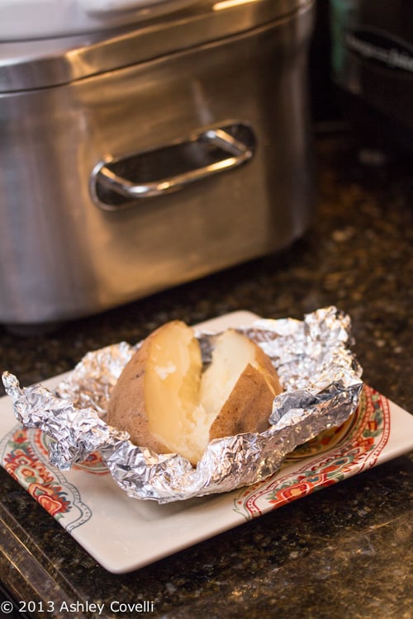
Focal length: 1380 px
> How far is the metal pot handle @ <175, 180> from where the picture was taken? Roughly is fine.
90 cm
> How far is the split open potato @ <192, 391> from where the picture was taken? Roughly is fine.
75 cm
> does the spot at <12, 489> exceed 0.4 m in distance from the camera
yep
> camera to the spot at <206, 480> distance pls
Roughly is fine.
69 cm
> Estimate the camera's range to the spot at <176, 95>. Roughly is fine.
88 cm
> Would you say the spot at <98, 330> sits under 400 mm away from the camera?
nope
